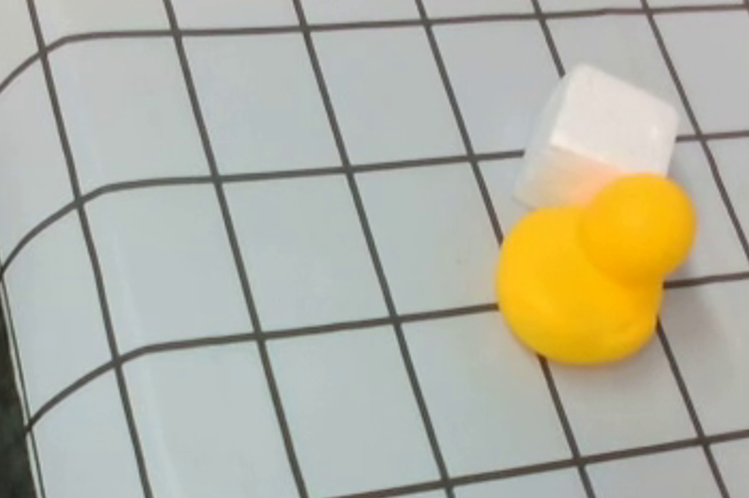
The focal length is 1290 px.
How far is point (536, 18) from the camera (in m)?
0.434
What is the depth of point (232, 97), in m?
0.395
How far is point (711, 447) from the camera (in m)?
0.385
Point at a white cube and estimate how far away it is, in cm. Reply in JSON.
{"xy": [602, 129], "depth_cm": 37.0}
